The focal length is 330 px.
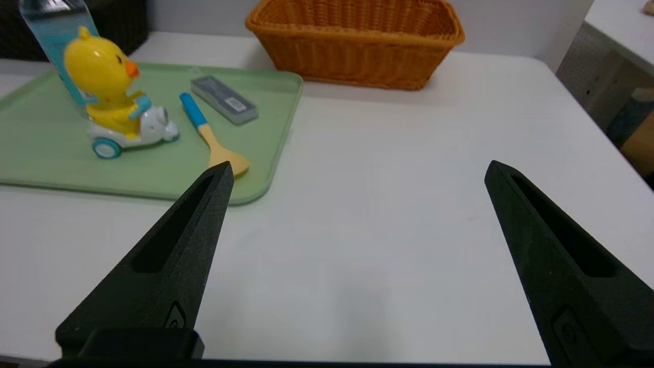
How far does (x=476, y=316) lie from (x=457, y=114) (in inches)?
11.30

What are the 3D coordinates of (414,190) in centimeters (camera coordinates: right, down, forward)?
(8.7, 0.5, 34.2)

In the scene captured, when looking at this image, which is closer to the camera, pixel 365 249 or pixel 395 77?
pixel 365 249

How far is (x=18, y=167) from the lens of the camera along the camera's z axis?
350 millimetres

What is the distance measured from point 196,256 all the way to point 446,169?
326mm

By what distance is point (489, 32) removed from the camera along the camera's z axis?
57.2 cm

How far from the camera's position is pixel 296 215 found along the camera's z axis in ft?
1.032

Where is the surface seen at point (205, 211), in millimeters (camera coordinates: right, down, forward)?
(-35, 7, 92)

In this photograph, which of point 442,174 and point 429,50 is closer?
point 442,174

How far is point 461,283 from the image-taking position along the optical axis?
0.875ft

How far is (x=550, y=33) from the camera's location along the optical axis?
0.561 metres

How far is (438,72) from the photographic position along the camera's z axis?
538mm

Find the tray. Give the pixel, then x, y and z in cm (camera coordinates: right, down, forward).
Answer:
[255,189], at (-7.4, 0.4, 33.3)

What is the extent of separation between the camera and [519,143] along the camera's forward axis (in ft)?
1.330

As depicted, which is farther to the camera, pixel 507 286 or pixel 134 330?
pixel 507 286

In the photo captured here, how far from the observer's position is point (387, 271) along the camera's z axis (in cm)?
27.3

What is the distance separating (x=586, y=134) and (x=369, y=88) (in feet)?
0.959

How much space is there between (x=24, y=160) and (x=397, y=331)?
42.2 centimetres
